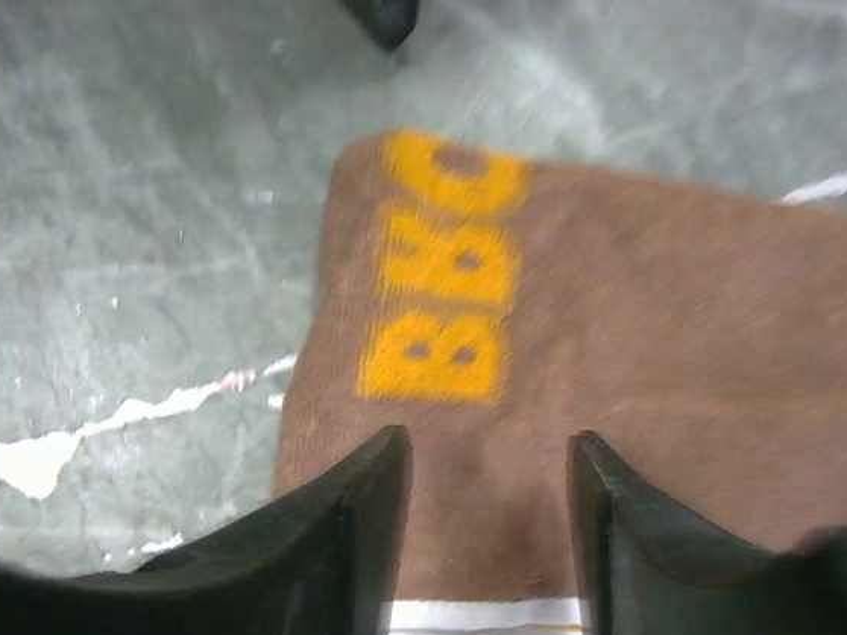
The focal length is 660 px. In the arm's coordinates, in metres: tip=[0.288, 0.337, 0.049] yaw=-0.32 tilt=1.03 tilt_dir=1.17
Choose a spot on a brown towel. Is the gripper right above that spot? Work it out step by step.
Brown towel: at (838, 368)
Going straight down, the gripper lands at: (480, 446)
Error right in the image ≈ 0.097 m
Error up in the image ≈ 0.022 m
Image right, in the arm's axes = (cos(yaw), sin(yaw)) = (cos(-0.32), sin(-0.32)) = (0.949, -0.315)
Image up, in the arm's axes = (-sin(yaw), cos(yaw)) = (0.315, 0.949)
Move = error right × image right + error up × image up = 0.097 × (0.949, -0.315) + 0.022 × (0.315, 0.949) = (0.099, -0.010) m
Target = tip + move = (0.288, 0.337) + (0.099, -0.010) = (0.387, 0.327) m
Length of the move = √(0.099² + (-0.010)²) = 0.100 m
Lined up (within 0.02 m)? 0.100 ≥ 0.02, so no
